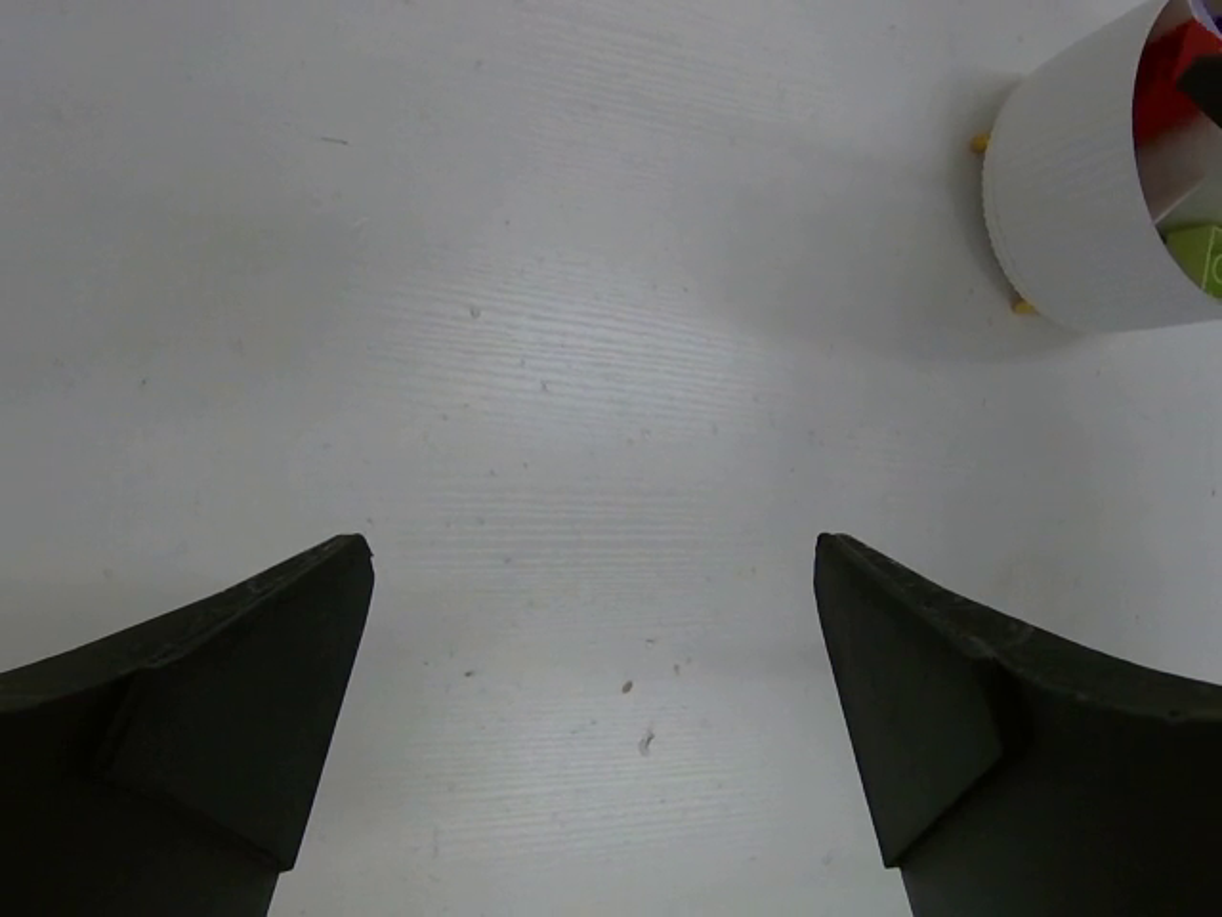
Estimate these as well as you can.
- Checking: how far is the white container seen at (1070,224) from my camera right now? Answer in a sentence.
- The distance from the camera to the white container seen at (1070,224) is 332 mm.
